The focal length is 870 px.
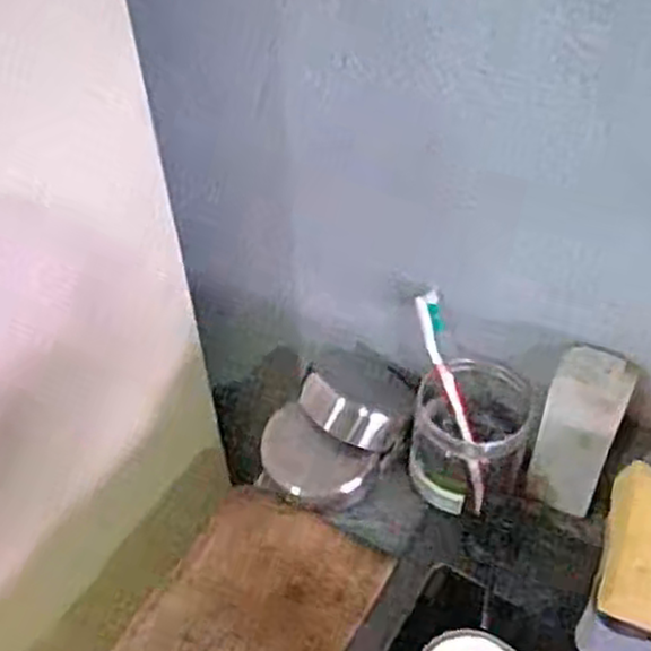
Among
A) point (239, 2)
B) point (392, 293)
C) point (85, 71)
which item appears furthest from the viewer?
point (392, 293)

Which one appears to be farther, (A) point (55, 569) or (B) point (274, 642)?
(A) point (55, 569)

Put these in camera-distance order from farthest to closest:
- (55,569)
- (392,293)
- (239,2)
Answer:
(55,569) > (392,293) > (239,2)

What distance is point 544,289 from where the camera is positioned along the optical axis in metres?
0.633

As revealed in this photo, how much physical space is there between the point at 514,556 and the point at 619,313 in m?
0.211

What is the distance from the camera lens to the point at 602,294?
609mm

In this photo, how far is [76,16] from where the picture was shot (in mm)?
612

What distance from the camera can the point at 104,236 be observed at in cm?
70.7

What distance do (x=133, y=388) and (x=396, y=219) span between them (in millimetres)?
294

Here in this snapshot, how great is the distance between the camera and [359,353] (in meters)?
0.793

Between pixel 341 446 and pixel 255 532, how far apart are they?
98mm

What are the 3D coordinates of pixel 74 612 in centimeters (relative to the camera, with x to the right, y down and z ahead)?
(-23.9, 27.2, 82.3)

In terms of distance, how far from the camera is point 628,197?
545 millimetres

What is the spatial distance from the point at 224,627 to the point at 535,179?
0.392 meters

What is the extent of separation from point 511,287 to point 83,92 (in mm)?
347

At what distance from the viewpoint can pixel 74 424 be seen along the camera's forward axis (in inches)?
29.75

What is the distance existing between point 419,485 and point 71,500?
312 millimetres

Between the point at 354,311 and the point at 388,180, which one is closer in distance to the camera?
the point at 388,180

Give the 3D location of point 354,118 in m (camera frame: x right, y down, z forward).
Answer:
(0.020, -0.144, 0.609)

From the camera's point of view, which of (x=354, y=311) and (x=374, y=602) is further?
(x=354, y=311)

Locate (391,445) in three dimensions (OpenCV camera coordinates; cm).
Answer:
(5.4, 9.9, 71.7)

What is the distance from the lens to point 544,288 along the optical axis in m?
0.632

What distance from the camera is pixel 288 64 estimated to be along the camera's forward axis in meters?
0.591
